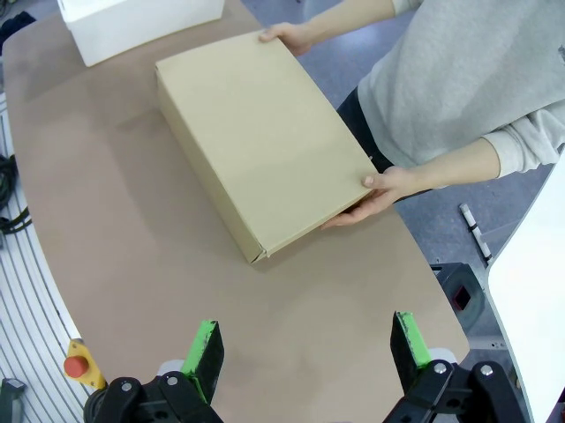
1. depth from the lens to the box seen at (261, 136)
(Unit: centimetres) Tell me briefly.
The box seen at (261, 136) sits 43.3 cm from the camera.
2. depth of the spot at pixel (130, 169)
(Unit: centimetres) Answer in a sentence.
The spot at pixel (130, 169) is at a depth of 49.8 cm.
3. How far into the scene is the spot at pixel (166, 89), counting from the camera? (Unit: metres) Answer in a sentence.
In this image, the depth of the spot at pixel (166, 89) is roughly 0.423 m.
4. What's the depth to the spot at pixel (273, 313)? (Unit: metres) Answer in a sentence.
From the lens, the spot at pixel (273, 313) is about 0.491 m away.
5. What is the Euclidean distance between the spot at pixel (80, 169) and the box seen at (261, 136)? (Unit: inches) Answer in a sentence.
Measured point to point, the spot at pixel (80, 169) and the box seen at (261, 136) are 12.8 in apart.
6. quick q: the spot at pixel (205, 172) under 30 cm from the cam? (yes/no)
No.
